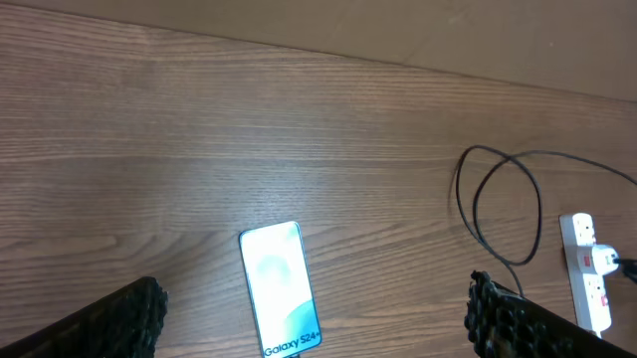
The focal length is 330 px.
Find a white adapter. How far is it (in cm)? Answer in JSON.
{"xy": [591, 258], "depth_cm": 55.4}
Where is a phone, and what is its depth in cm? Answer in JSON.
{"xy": [277, 273], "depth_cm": 39.8}
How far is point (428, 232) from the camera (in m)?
0.500
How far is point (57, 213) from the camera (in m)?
0.336
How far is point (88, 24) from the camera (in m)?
0.374
